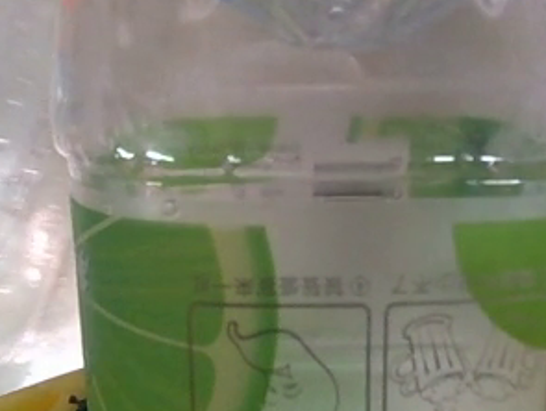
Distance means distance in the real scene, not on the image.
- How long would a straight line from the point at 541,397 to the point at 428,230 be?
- 0.8 inches.
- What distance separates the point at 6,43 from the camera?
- 6.7 inches.
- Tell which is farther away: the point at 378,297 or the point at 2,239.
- The point at 2,239.
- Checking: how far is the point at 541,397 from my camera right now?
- 2.8 inches.
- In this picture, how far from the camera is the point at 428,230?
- 2.7 inches.
